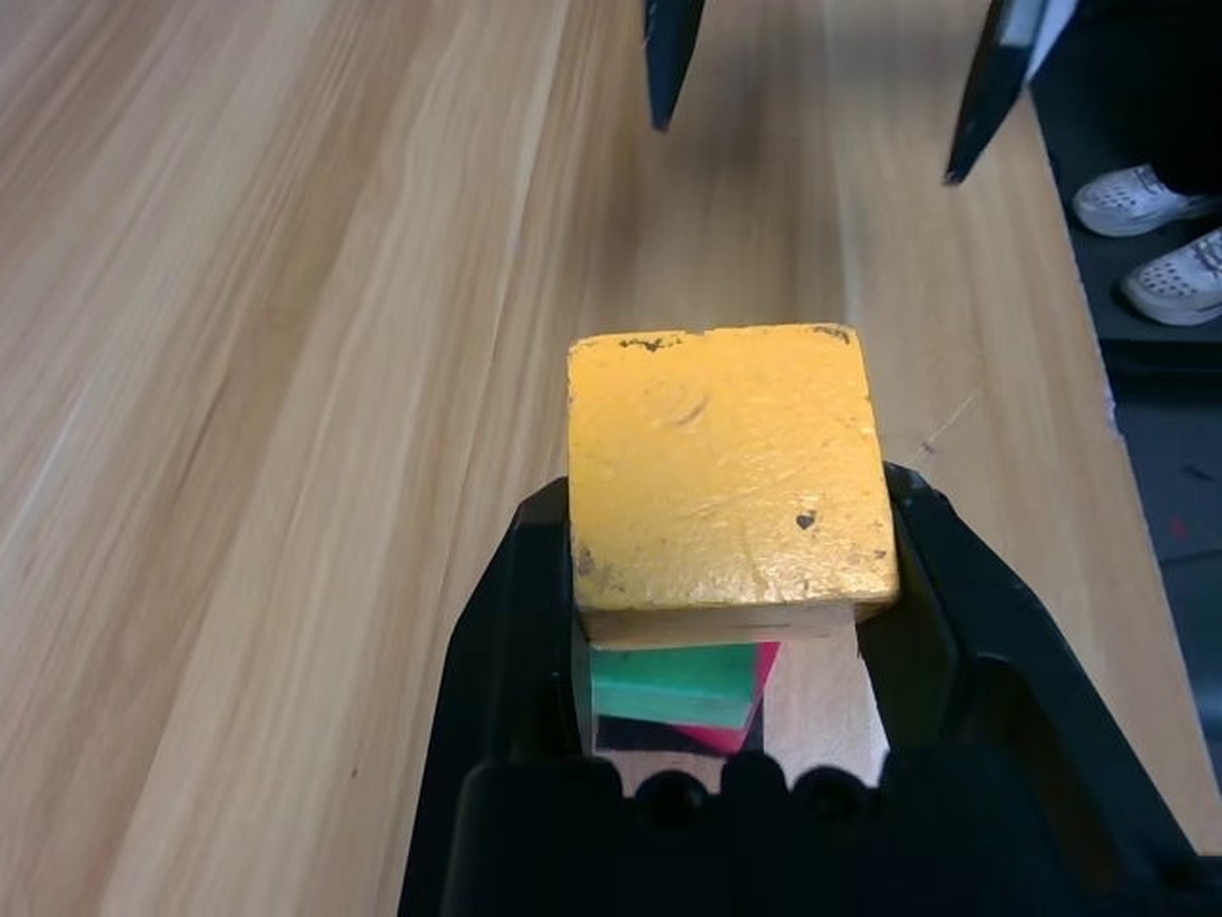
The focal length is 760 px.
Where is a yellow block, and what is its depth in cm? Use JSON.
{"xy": [732, 511], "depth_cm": 10.2}
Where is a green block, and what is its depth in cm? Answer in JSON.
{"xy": [694, 686], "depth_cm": 15.8}
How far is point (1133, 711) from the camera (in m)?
0.219
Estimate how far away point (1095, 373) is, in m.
0.276
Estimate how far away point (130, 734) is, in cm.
23.7
